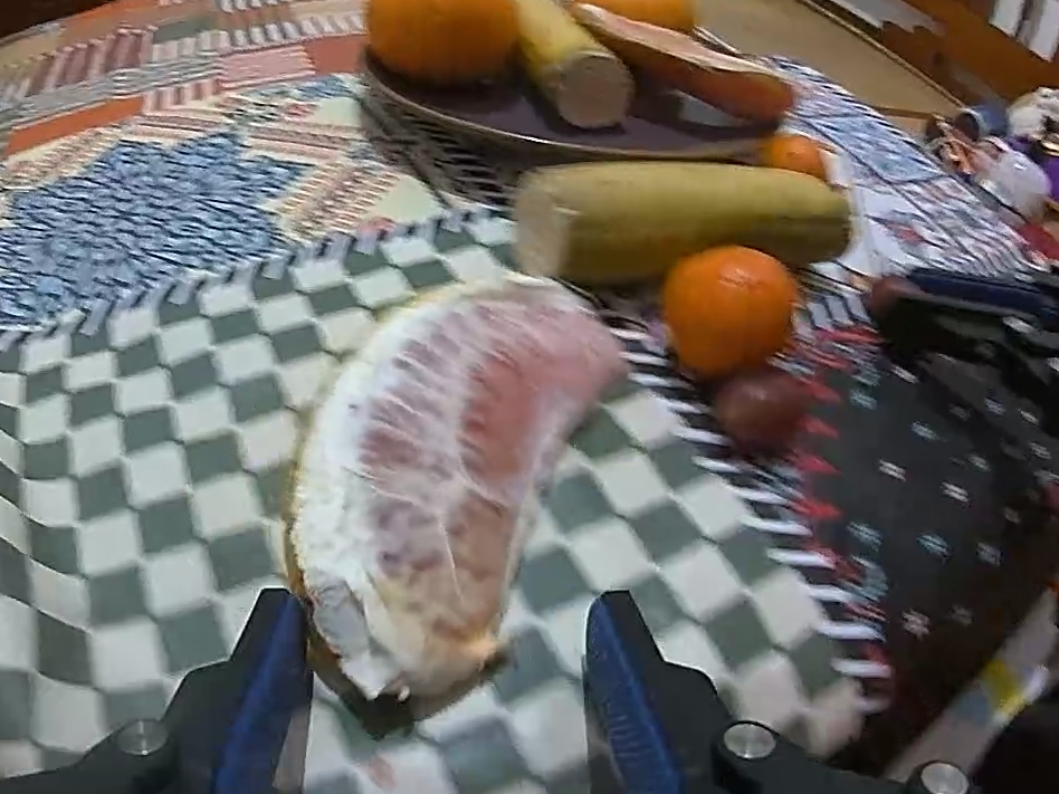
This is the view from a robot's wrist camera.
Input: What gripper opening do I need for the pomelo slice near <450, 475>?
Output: 0.050 meters.
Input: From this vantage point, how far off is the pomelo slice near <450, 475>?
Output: 0.136 meters.
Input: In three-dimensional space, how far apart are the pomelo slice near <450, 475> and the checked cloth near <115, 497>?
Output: 0.082 meters.
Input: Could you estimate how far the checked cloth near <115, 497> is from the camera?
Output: 0.151 meters.
